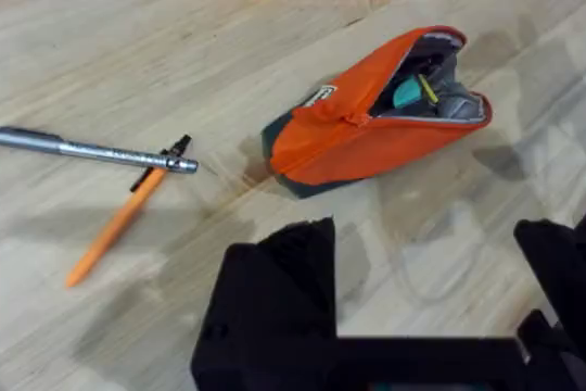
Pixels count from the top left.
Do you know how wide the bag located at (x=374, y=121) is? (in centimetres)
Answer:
about 9.8 cm
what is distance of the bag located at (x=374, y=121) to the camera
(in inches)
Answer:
about 12.3 in
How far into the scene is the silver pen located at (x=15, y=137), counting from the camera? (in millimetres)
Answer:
about 283 mm
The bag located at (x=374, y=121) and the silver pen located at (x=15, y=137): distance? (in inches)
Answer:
about 10.3 in
